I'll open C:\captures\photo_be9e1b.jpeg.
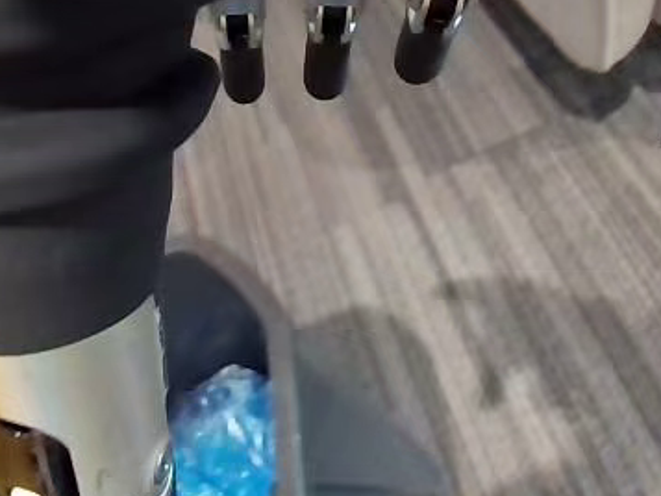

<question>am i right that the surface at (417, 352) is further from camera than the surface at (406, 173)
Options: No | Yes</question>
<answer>No</answer>
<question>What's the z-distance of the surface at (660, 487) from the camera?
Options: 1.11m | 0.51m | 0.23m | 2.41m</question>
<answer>0.51m</answer>
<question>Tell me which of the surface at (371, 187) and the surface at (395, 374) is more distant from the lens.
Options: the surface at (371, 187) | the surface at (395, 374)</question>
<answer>the surface at (371, 187)</answer>
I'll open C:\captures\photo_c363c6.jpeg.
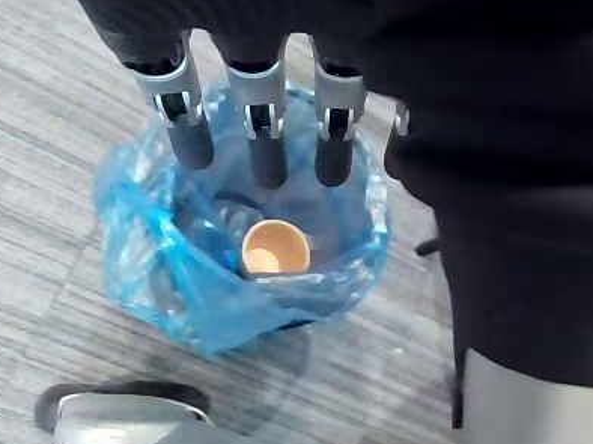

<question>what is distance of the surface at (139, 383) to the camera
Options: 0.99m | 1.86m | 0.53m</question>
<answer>0.53m</answer>
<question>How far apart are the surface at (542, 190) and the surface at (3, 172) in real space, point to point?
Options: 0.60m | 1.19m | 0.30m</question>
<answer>0.60m</answer>
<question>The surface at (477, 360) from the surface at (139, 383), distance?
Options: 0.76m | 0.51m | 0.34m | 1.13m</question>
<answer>0.51m</answer>
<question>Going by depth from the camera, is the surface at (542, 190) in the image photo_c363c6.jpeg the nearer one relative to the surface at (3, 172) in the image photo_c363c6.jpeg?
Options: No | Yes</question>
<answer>Yes</answer>
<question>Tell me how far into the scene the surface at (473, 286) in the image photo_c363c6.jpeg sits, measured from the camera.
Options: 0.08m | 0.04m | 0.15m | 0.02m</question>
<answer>0.08m</answer>
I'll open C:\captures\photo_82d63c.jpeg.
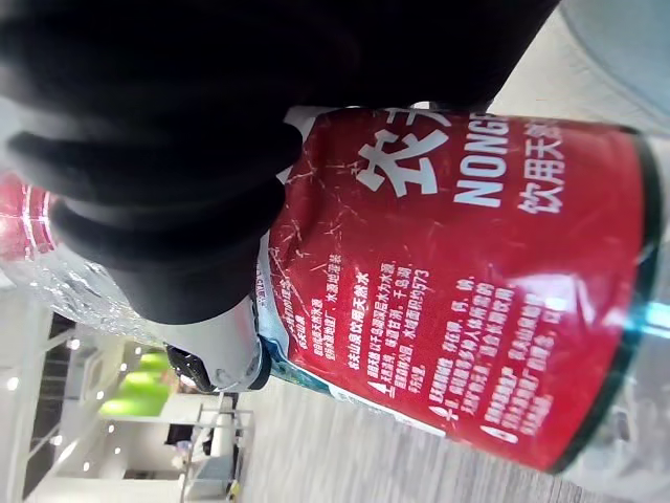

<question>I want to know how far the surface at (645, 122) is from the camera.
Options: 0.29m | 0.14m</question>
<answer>0.29m</answer>
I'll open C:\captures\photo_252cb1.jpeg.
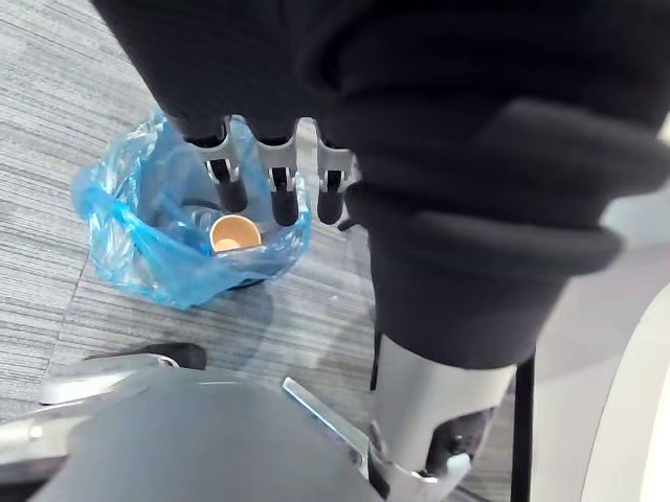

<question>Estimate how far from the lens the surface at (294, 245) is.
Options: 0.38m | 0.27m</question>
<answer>0.38m</answer>
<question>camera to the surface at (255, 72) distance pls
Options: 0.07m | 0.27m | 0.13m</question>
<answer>0.07m</answer>
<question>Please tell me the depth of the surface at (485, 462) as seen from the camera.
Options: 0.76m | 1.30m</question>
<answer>0.76m</answer>
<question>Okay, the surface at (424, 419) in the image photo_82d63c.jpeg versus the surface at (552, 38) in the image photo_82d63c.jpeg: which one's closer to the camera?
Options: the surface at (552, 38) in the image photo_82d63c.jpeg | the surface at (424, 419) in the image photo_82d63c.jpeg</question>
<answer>the surface at (424, 419) in the image photo_82d63c.jpeg</answer>
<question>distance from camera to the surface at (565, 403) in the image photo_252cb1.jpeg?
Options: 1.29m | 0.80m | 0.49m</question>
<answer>0.80m</answer>
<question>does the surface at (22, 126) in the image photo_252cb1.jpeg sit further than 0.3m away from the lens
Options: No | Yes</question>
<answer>Yes</answer>
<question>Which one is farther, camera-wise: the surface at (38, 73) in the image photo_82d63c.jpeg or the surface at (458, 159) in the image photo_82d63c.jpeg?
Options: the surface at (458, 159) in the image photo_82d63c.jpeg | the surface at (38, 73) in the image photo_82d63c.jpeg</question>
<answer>the surface at (458, 159) in the image photo_82d63c.jpeg</answer>
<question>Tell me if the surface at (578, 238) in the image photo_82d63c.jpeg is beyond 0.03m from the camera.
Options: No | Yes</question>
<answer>Yes</answer>
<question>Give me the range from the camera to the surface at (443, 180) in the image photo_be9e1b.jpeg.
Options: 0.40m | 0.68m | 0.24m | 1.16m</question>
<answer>0.68m</answer>
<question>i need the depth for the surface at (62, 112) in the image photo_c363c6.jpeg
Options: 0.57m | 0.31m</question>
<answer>0.57m</answer>
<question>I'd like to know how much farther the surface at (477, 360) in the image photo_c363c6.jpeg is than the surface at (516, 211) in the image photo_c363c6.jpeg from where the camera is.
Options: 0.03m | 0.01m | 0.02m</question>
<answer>0.03m</answer>
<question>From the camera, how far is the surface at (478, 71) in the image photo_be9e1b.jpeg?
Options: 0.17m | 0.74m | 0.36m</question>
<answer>0.74m</answer>
